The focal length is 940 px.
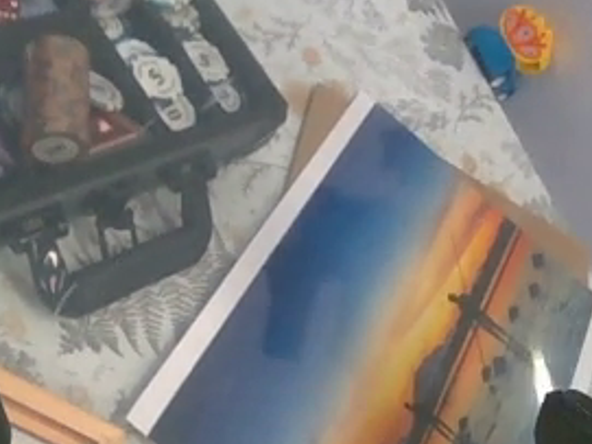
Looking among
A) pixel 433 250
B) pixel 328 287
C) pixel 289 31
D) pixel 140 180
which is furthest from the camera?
pixel 289 31

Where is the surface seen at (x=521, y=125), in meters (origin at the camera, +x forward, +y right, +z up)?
(1.000, 0.236, 0.100)

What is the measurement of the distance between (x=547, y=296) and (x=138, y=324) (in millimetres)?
386

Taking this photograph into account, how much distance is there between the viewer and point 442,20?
3.152ft

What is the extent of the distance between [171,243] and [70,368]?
110 millimetres

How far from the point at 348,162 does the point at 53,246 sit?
29.4 cm

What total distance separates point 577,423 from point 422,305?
0.604 m

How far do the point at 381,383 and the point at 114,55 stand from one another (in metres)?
0.292

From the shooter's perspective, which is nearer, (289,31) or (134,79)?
(134,79)

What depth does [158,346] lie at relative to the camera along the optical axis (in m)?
0.593

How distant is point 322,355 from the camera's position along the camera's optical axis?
654 millimetres

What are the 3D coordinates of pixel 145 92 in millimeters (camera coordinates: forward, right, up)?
(632, -101, 85)

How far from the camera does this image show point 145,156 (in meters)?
0.603

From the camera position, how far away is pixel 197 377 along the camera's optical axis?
23.31 inches

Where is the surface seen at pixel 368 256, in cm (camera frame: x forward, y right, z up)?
(72.5, 5.5, -2.8)

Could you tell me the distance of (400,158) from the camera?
805 millimetres

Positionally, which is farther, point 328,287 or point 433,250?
point 433,250

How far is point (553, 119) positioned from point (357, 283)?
0.377 metres

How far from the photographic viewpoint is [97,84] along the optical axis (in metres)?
0.614

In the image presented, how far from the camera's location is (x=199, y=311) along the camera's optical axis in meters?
0.623

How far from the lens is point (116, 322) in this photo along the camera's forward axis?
1.924ft

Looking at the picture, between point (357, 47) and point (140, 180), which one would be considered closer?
point (140, 180)

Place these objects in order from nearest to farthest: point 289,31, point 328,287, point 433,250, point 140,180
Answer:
point 140,180 → point 328,287 → point 433,250 → point 289,31
